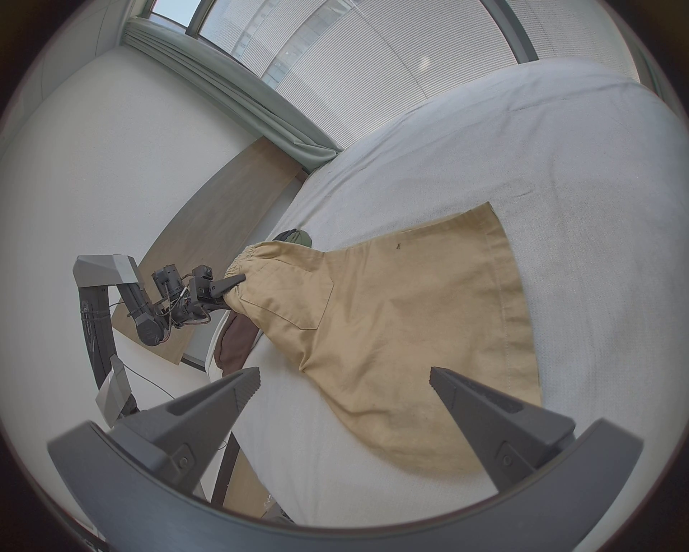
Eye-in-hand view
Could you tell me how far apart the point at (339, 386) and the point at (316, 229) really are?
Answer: About 450 mm
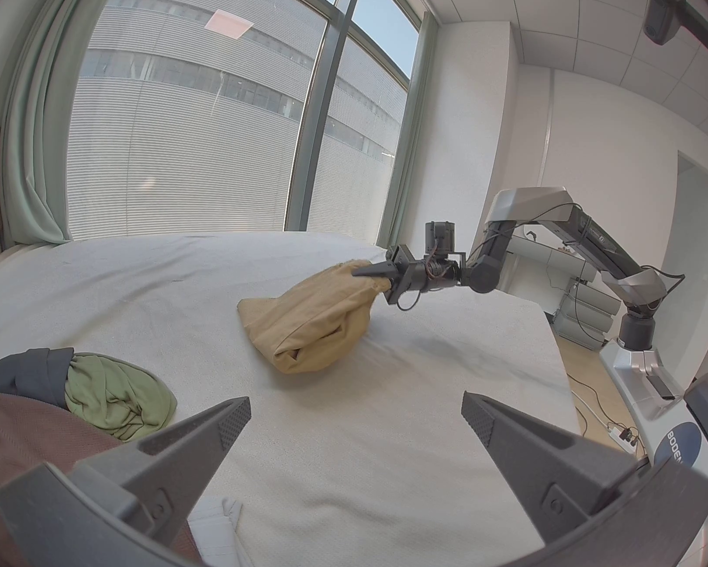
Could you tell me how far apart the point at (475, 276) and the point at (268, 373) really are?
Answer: About 381 mm
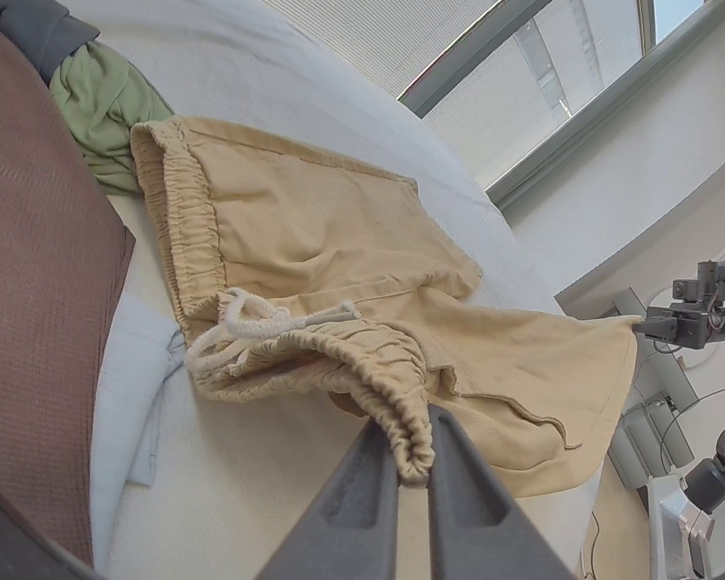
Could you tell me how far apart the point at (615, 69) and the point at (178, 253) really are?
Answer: About 2540 mm
